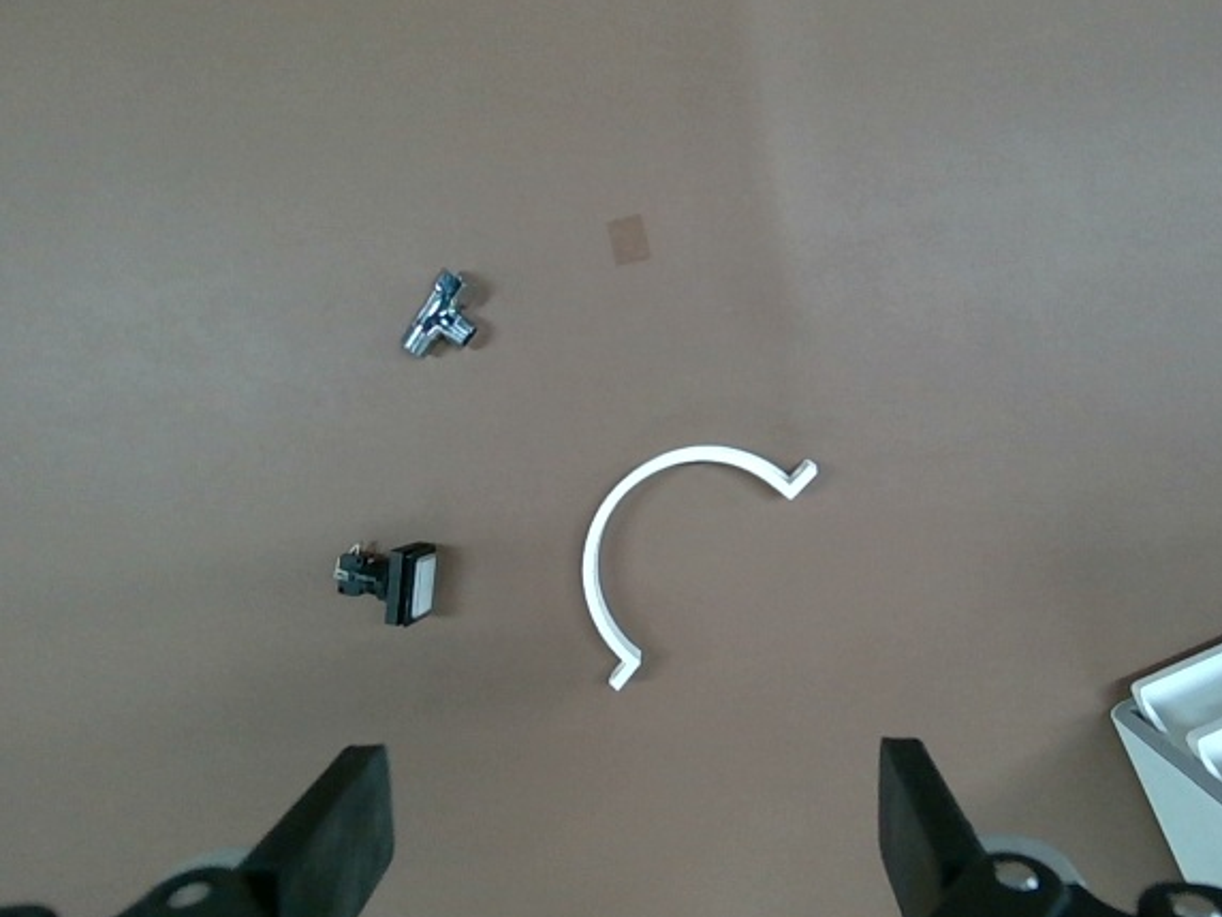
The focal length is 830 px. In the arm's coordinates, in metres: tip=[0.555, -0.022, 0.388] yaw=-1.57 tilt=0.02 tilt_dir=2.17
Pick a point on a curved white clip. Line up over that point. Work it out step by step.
Curved white clip: pixel (691, 456)
Where the gripper would land: (684, 480)
Gap right in the picture ~ 0.004 m
Gap up in the picture ~ 0.017 m
Picture right, in the arm's axes = (cos(yaw), sin(yaw)) = (cos(-1.57), sin(-1.57)) = (0.001, -1.000)
Picture up, in the arm's axes = (-sin(yaw), cos(yaw)) = (1.000, 0.001)
Move = gap right * picture right + gap up * picture up = 0.004 * (0.001, -1.000) + 0.017 * (1.000, 0.001) = (0.017, -0.004) m
New position = tip + move = (0.555, -0.022) + (0.017, -0.004) = (0.572, -0.026) m
Length of the move = sqrt(0.017**2 + (-0.004)**2) = 0.017 m
Lined up before moving (within 0.02 m)? 0.017 < 0.02, so yes
